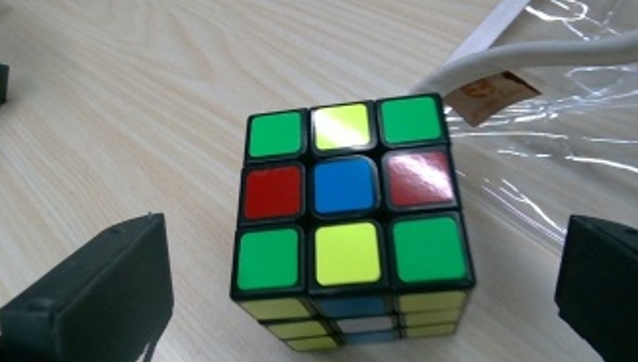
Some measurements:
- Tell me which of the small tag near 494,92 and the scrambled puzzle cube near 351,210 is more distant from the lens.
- The small tag.
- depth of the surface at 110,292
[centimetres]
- About 6.8 cm.
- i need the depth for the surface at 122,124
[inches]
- About 8.6 in.
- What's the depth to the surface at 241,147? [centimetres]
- About 19.5 cm.
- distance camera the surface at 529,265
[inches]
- About 5.7 in.
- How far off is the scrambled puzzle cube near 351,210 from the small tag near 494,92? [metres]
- About 0.080 m.
